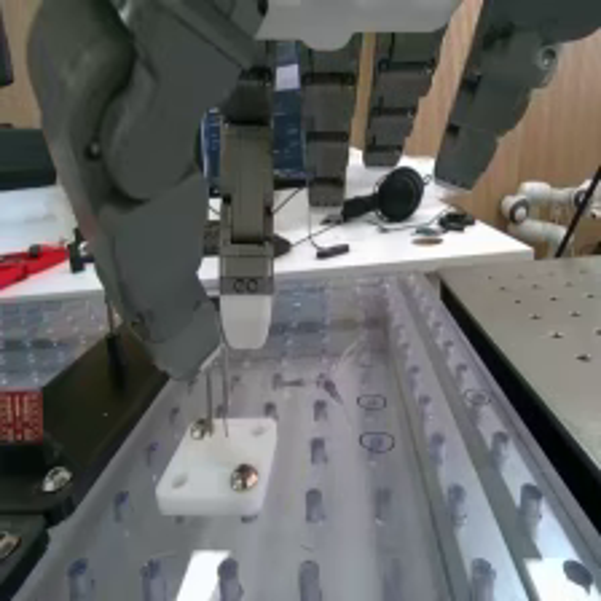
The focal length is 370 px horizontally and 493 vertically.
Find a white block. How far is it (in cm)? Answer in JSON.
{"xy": [197, 481], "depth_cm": 13.4}
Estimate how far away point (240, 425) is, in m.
0.159
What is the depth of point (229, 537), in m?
0.121
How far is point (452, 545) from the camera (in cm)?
11.2
